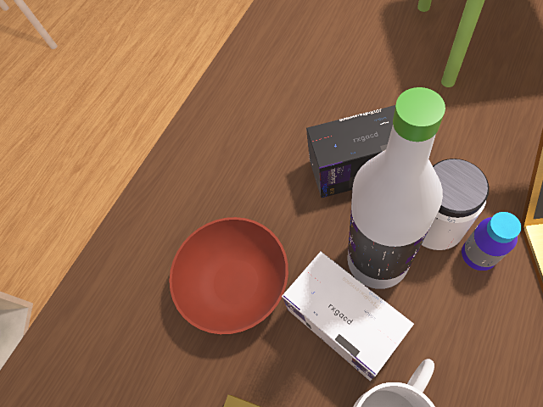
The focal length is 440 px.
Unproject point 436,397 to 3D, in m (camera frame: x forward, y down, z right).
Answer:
(0.463, 0.209, 0.178)

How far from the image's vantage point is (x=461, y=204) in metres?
0.43

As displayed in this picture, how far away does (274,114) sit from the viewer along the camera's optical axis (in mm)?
652

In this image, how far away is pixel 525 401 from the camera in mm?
449

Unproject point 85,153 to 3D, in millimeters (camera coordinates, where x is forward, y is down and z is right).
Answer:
(1623, -182, -670)

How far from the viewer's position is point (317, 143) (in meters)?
0.53

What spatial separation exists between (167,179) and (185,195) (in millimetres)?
39

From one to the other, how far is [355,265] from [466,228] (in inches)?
5.08

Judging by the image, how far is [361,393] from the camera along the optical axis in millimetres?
475

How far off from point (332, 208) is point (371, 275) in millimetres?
124

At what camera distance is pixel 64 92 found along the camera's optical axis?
1763mm

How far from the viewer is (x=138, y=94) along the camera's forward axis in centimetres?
171.2

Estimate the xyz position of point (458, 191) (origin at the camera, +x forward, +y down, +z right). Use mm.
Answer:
(442, -13, 193)

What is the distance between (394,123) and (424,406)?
27.6 centimetres

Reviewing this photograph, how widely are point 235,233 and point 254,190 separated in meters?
0.08

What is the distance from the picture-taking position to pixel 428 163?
1.071 ft

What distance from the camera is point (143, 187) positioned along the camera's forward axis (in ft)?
2.06
